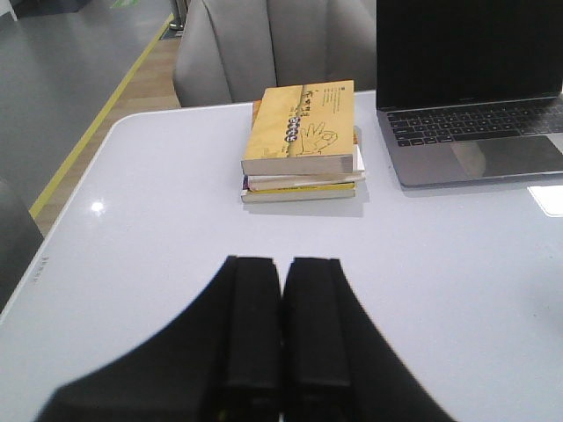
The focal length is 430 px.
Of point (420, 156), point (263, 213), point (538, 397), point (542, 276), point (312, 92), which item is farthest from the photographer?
point (312, 92)

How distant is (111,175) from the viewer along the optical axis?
0.675 metres

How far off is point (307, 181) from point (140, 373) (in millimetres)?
508

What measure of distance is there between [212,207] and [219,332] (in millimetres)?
517

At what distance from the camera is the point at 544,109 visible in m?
0.677

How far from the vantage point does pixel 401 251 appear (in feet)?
1.617

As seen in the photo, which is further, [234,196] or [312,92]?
[312,92]

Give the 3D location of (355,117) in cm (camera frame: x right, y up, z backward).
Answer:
(12.6, 12.7, -73.8)

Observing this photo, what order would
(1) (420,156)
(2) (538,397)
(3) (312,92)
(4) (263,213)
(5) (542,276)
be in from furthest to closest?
(3) (312,92) → (1) (420,156) → (4) (263,213) → (5) (542,276) → (2) (538,397)

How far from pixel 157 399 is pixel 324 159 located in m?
0.493

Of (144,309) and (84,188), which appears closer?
(144,309)

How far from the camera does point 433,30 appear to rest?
2.190 ft

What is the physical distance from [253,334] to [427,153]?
1.914 feet

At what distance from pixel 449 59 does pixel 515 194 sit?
0.258m

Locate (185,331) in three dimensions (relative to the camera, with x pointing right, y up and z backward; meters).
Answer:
(-0.018, -0.025, -0.079)

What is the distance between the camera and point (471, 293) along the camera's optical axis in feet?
1.446

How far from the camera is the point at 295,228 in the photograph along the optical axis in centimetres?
54.2

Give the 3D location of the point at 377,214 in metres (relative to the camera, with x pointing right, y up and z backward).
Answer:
(0.120, -0.030, -0.544)

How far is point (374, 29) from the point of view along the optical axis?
0.956 metres

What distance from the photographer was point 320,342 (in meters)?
0.080

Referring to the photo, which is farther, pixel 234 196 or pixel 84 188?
pixel 84 188

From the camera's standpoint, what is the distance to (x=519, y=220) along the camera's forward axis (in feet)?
1.679

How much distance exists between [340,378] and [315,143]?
1.651 ft
